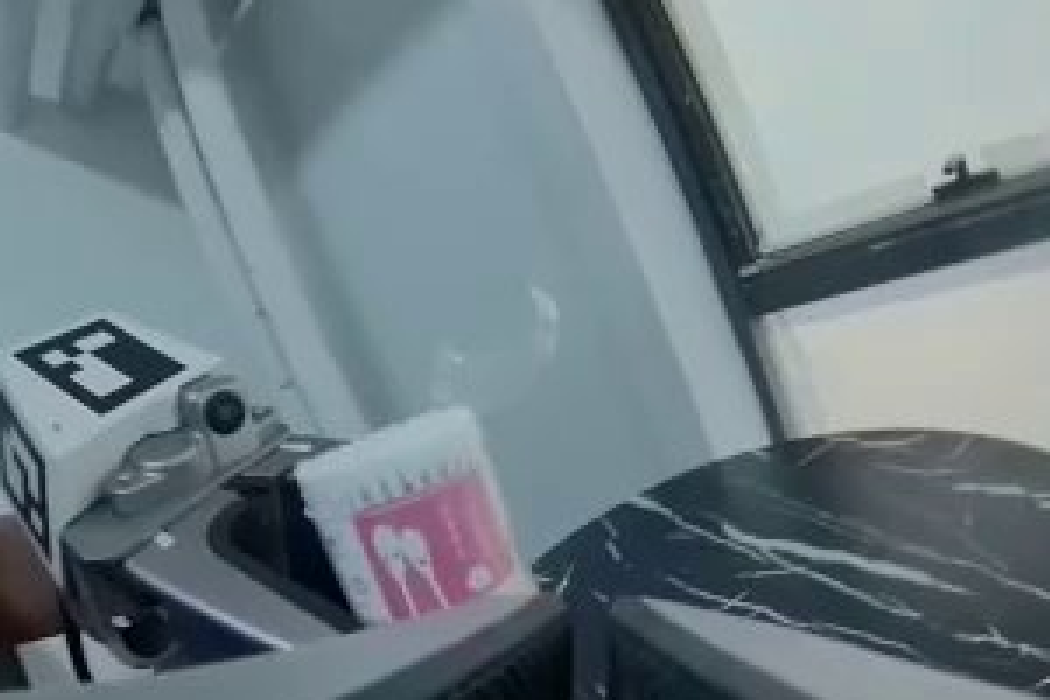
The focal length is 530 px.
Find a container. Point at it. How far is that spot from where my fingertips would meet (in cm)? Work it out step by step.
Where the fingertips would meet: pixel (559, 585), depth ≈ 10.7 cm
Container: pixel (414, 512), depth ≈ 12.0 cm
Ahead = object depth − fingertip depth = 12.0 − 10.7 = 1.3 cm
Right of the fingertips ≈ -3.6 cm
Down from the fingertips ≈ -1.1 cm
Straight-line distance = √(ahead² + right² + down²) = √(1.3² + (-3.6)² + (-1.1)²) = 4.0 cm
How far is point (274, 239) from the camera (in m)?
0.90
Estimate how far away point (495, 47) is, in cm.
71.3
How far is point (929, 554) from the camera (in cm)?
44.3
